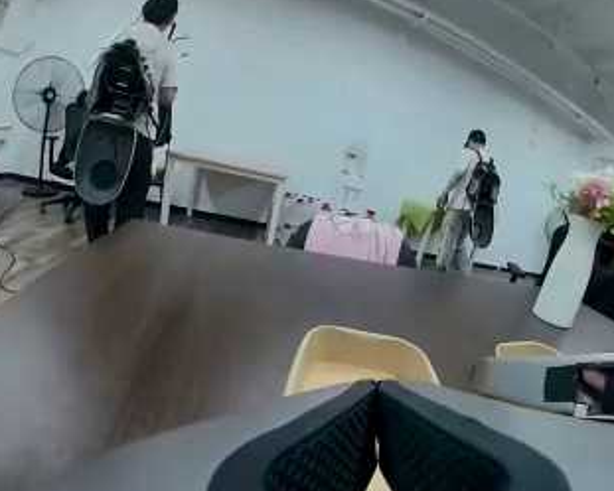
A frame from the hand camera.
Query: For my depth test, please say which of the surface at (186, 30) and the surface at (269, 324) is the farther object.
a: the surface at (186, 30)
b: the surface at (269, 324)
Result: a
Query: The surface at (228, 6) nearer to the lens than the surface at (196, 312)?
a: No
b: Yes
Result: a
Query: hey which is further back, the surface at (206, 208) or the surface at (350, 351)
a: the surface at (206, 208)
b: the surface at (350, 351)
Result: a
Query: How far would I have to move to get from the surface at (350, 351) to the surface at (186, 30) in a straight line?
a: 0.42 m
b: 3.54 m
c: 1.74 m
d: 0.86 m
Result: b
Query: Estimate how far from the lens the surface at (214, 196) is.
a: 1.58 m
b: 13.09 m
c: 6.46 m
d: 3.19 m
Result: d
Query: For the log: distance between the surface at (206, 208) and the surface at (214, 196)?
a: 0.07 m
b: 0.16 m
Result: b
